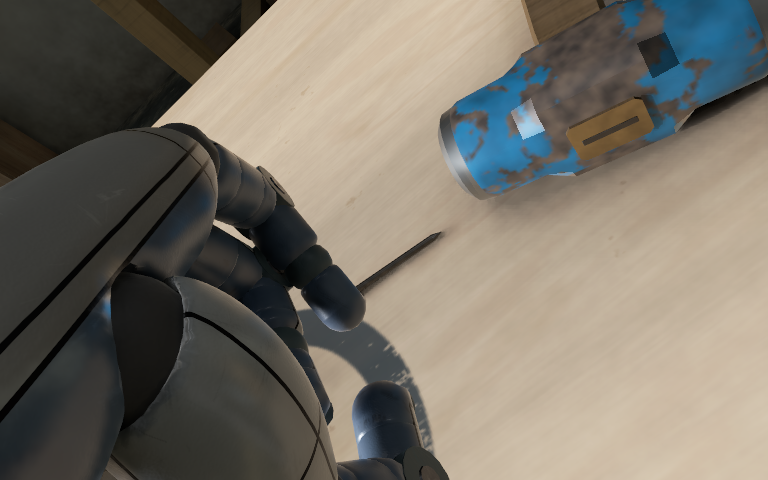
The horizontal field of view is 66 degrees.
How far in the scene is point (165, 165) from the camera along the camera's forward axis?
0.10m

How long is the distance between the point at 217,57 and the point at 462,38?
1651 mm

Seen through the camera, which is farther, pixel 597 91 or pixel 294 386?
pixel 597 91

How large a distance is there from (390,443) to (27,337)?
0.292 ft

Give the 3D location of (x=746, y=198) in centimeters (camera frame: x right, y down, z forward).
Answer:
(11.9, -1.4, 19.6)

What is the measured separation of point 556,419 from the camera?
19.7 cm

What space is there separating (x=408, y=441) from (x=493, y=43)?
241 millimetres

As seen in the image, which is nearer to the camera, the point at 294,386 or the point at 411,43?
the point at 294,386

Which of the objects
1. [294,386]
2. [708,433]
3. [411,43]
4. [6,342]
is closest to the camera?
[6,342]

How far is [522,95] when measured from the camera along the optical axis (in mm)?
218

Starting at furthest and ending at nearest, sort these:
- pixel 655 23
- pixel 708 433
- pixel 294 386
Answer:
pixel 655 23
pixel 708 433
pixel 294 386

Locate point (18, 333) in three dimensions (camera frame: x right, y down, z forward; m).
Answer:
(-0.038, 0.010, 0.062)

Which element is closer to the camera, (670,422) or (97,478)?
(97,478)

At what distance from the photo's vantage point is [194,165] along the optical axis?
11.1cm

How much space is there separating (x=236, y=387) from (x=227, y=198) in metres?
0.07

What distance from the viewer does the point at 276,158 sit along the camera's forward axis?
1.290 ft

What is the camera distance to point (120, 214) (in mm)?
86

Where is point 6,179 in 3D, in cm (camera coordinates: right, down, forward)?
(-159.1, -25.5, 251.4)

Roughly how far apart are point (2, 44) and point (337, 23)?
2773 millimetres

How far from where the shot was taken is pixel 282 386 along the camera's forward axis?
88 mm

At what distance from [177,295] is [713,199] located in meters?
0.18

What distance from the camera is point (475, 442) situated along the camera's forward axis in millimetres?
210

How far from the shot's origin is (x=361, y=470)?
116 millimetres
